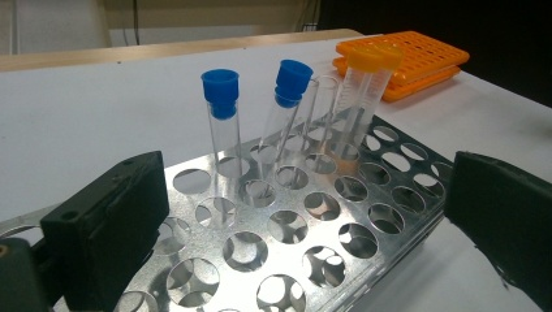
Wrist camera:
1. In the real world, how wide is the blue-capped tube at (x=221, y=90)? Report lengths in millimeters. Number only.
14
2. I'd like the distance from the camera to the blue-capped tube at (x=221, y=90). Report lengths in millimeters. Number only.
120
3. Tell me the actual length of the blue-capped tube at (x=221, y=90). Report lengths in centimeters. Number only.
6
